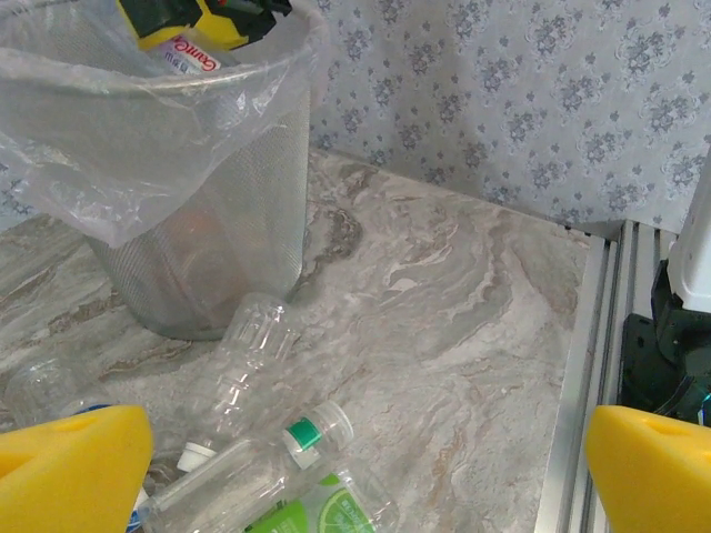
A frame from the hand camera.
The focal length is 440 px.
To grasp the bin at (212, 233), the jaws have to slide left.
The separation between the fingertips and the green-capped bottle at (279, 460) measures 32 cm.
The approach-axis offset between the TCP and the bin at (212, 233) is 28 cm.
